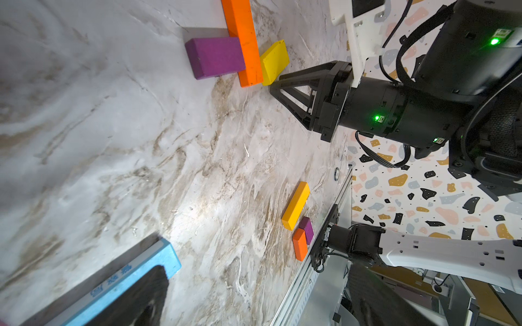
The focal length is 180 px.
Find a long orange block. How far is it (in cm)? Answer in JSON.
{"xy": [300, 237], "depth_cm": 37.0}
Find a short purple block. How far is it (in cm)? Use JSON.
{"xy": [214, 53], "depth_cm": 17.1}
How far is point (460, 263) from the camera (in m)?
0.321
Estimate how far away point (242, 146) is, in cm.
23.3
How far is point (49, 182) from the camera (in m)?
0.109
